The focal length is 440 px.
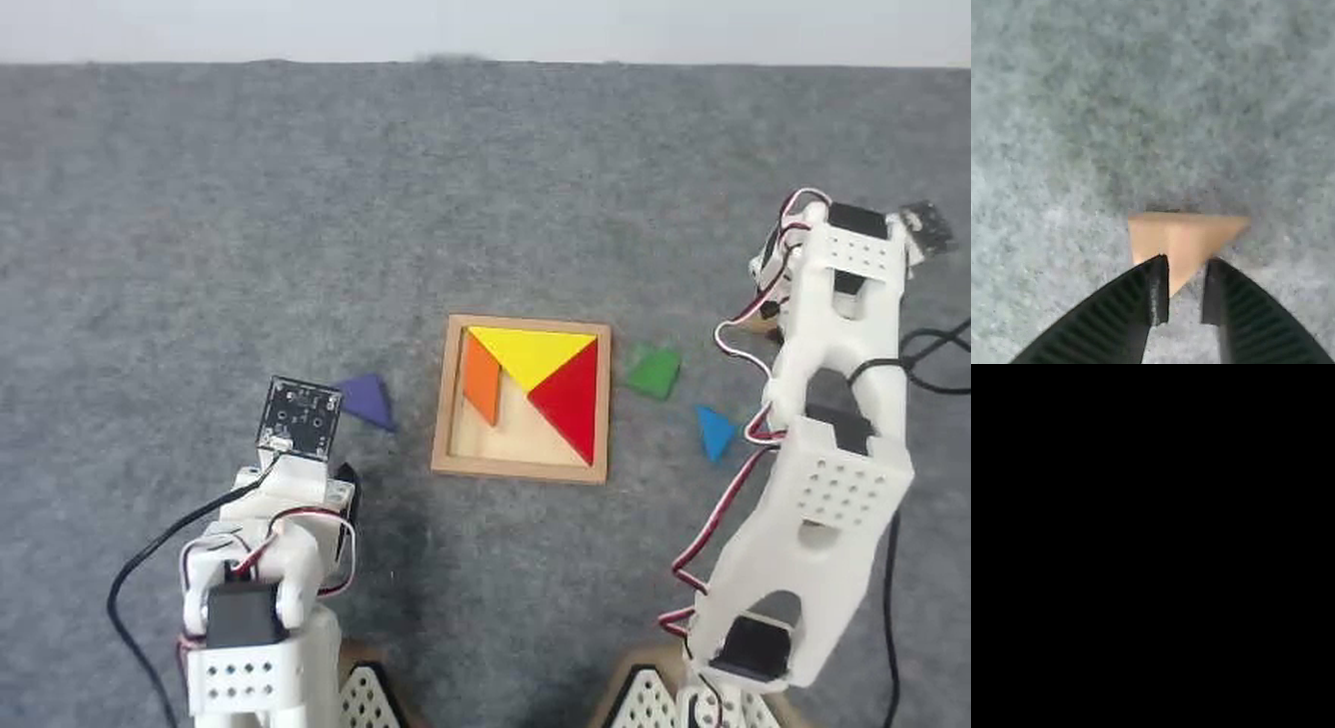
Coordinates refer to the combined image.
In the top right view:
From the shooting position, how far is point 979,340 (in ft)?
0.549

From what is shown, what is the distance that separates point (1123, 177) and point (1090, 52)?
0.115 feet

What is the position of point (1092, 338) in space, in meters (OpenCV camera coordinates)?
(-0.013, 0.033, 0.093)

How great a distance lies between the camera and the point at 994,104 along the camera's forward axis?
0.430 ft

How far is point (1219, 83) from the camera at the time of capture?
11.2 centimetres

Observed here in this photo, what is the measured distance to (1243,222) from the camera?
0.399ft

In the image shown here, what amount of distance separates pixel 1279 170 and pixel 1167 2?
0.051m

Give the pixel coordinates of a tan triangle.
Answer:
[1188,235]

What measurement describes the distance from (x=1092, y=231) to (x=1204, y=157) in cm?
4.3

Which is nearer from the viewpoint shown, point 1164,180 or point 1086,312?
point 1086,312

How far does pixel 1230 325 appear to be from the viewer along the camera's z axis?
0.095 m

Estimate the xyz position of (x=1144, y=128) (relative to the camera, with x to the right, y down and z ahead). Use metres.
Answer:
(-0.002, -0.015, 0.121)

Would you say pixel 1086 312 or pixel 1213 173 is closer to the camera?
pixel 1086 312

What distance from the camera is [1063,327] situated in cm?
9.5

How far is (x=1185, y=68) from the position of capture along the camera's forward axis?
11.3 cm

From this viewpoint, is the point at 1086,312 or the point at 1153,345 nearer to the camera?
the point at 1086,312

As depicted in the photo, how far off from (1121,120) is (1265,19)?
0.045 m

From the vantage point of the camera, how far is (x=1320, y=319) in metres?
0.127
